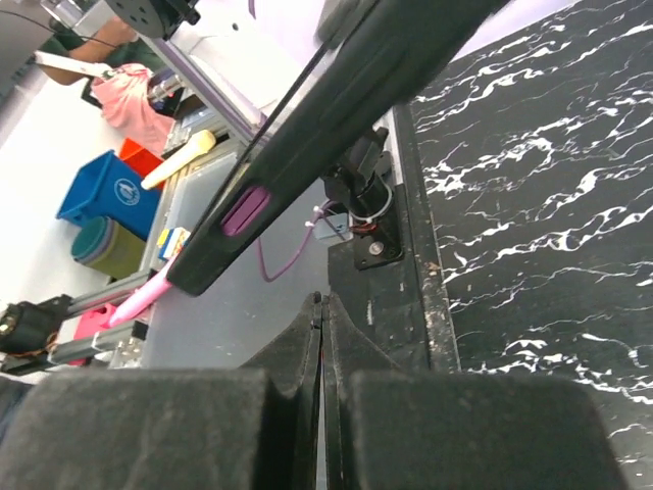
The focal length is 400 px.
What's the depth to pixel (118, 156)? [m]
Answer: 2.35 metres
Is pixel (596, 333) located more distant from the camera compared to pixel (123, 87)?
Answer: no
From this vantage point, how far off is pixel (46, 161)? [m]
Answer: 2.20 metres
Which is the more distant of pixel (34, 437) and pixel (626, 236)?
Answer: pixel (626, 236)
How far from the camera would you say pixel (102, 247) is? [m]
Answer: 1.99 metres
